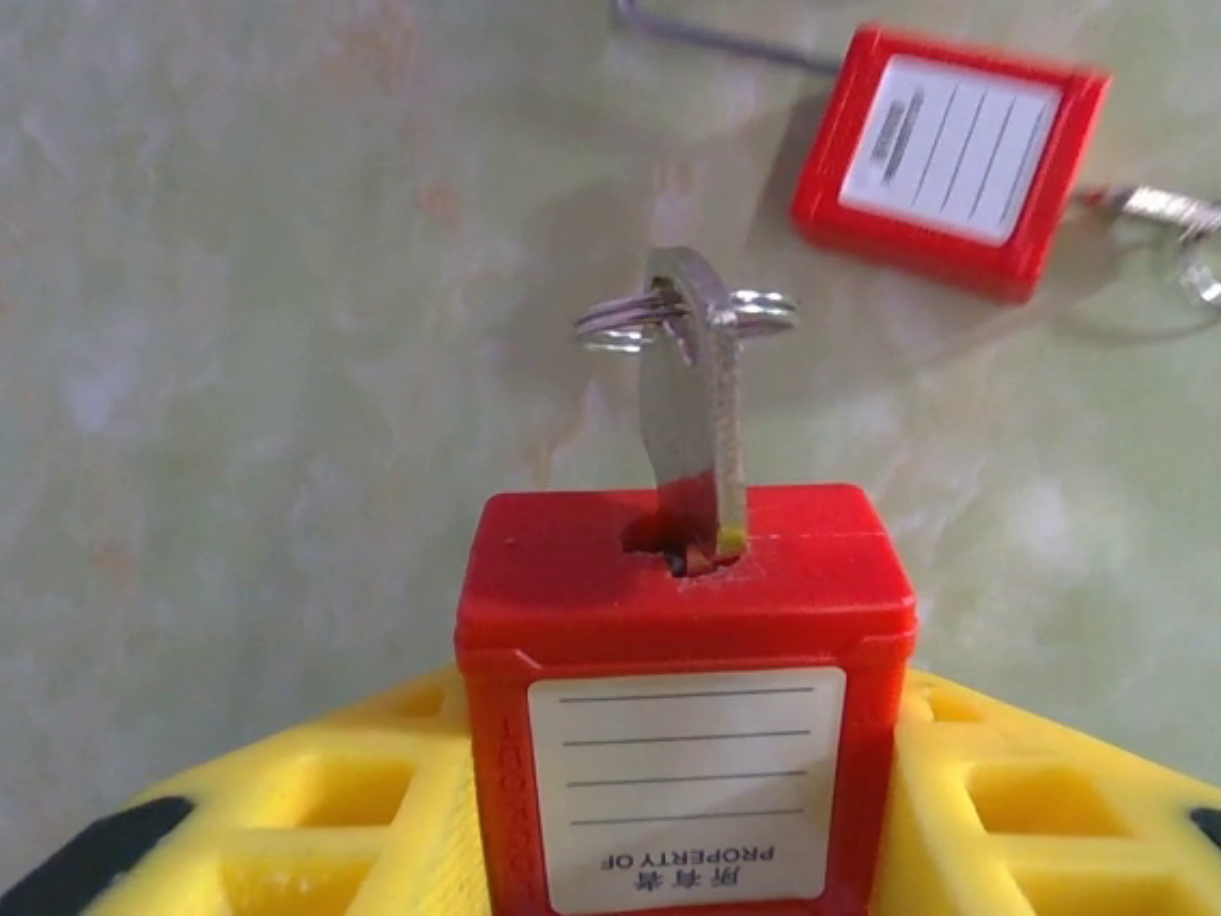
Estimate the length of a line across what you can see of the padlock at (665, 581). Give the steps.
True size ~ 3.6 cm
Edges: (466, 581), (907, 581)
Size in the image = 907 - 466 = 441 px
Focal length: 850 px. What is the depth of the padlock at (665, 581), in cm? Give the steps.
Depth = focal length * true size / size in the image = 850 * 3.6 / 441 = 6.9 cm
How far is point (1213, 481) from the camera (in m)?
0.148
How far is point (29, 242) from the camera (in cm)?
23.3
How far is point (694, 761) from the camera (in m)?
0.071
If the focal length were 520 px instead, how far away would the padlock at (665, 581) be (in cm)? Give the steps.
Depth = focal length * true size / size in the image = 520 * 3.6 / 441 = 4.2 cm
